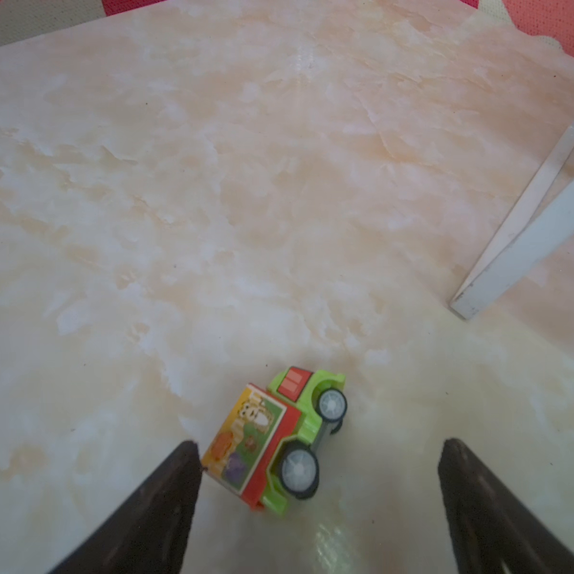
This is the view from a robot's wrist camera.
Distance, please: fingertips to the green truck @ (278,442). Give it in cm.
1.9
